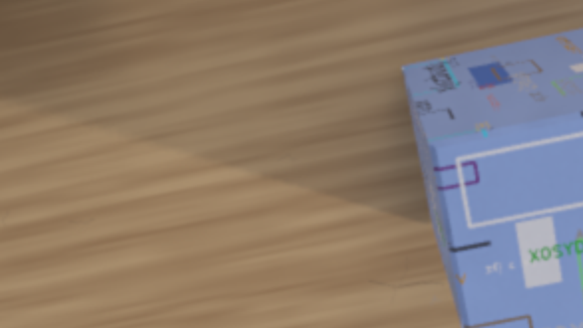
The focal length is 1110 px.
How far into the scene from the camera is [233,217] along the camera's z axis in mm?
214

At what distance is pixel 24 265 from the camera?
0.218 metres

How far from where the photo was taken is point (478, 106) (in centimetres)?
16.4

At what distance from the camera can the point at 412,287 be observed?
8.53 inches

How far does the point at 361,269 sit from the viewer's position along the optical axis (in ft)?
0.708

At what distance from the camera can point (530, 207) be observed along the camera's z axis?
15.2 centimetres

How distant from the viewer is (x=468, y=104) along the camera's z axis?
0.166 m

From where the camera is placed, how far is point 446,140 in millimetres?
151
